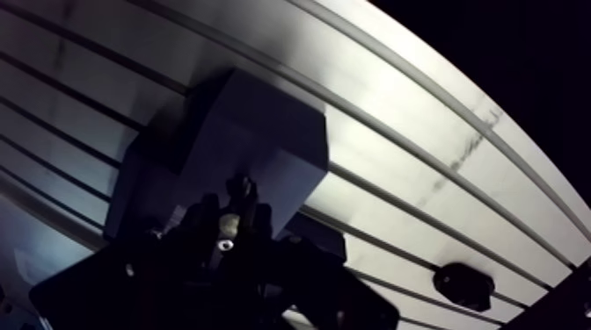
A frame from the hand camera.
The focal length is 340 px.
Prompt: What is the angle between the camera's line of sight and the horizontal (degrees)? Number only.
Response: 57

